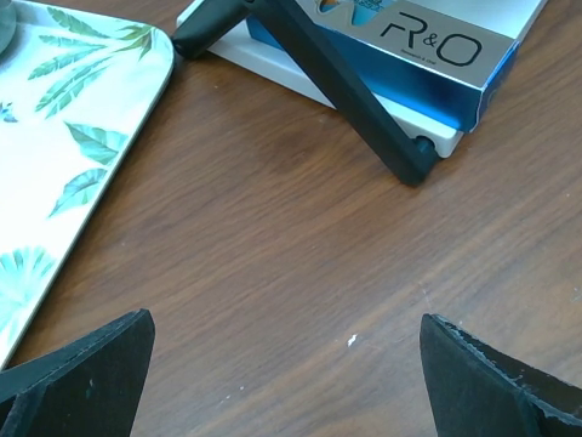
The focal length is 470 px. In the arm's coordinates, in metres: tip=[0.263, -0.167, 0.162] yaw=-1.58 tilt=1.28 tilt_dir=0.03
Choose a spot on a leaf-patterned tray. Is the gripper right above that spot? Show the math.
Leaf-patterned tray: pixel (24, 138)
Spot straight below the gripper: (327, 392)
Offset right in the picture ≈ -0.240 m
Offset up in the picture ≈ 0.197 m
Picture right, in the arm's axes = (cos(yaw), sin(yaw)) = (cos(-1.58), sin(-1.58)) = (-0.009, -1.000)
Picture up, in the arm's axes = (-sin(yaw), cos(yaw)) = (1.000, -0.009)
Move = offset right × picture right + offset up × picture up = -0.240 × (-0.009, -1.000) + 0.197 × (1.000, -0.009) = (0.199, 0.238) m
Goal = tip + move = (0.263, -0.167) + (0.199, 0.238) = (0.462, 0.071) m
Length of the move = √(0.199² + 0.238²) = 0.310 m
Lined up (within 0.02 m)? 0.310 ≥ 0.02, so no
